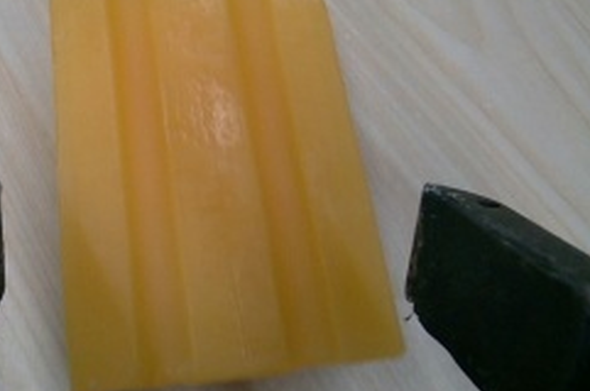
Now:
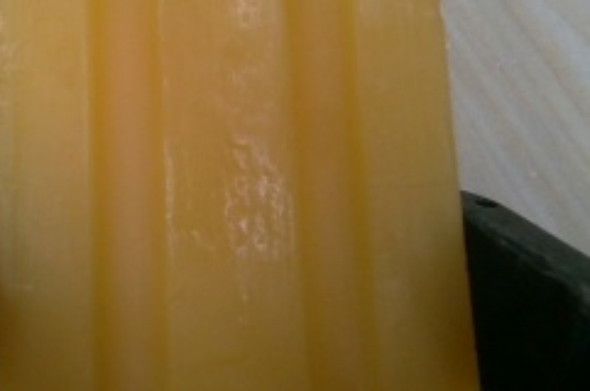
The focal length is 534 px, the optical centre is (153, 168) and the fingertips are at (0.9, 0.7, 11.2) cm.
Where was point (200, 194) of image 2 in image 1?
[183, 110]
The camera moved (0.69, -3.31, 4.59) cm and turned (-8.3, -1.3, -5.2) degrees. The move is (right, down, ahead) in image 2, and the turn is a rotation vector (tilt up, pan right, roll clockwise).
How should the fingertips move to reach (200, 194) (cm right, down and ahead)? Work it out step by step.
Match in image 1: (183, 110)
Lens distortion: small
Without the rotation = (183, 110) rotated by (8.3, 1.3, 5.2) degrees = (205, 33)
Disparity in y = 33 − 194 = -161 px
Pixels from centre = 33 − 168 = -135 px
Depth = (focal length × move down − pixels from centre × move ahead) / disparity = (534 × (-3.31) − (-135) × 4.59) / (-161) = (-1767.54 − (-619.65)) / (-161) = -1147.89 / (-161) = 7.1 cm
Right of the camera = (x − centre x) × depth / focal length = (200 − 153) × 7.1 / 534 = 0.6 cm
Down from the camera = (y − centre y) × depth / focal length = (194 − 168) × 7.1 / 534 = 0.3 cm
Offset = (right, down, depth) − fingertips = (0.6, 0.3, 7.1) − (0.9, 0.7, 11.2) = (-0.3, -0.4, -4.1) cm
Between the fingers? maybe
